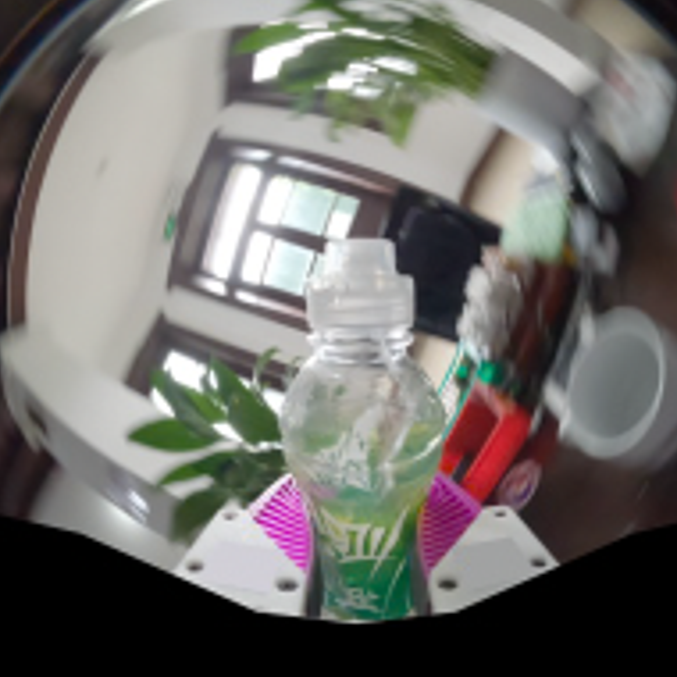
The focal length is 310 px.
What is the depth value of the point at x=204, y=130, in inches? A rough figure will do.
around 108 in
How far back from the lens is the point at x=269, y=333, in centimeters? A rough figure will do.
around 350 cm
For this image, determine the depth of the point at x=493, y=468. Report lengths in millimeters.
around 308 mm
